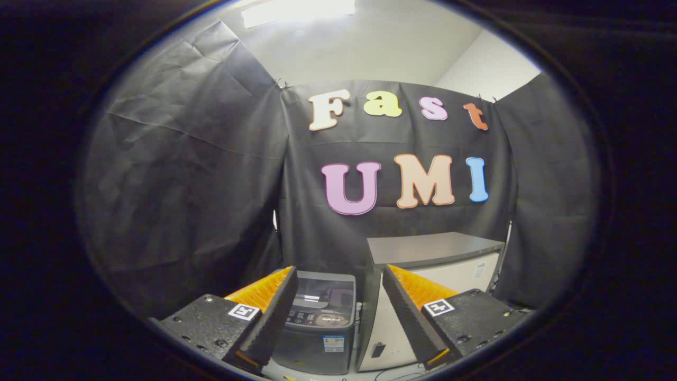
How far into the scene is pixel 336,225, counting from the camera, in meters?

Roughly 0.900 meters from the viewpoint.

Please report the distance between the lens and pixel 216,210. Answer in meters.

Estimated at 0.451 meters.

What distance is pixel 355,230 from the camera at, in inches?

34.9 inches, roughly.

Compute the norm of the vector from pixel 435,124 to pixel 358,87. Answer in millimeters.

Around 556 millimeters, point to point.

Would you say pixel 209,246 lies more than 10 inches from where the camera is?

Yes

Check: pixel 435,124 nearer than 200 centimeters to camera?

Yes

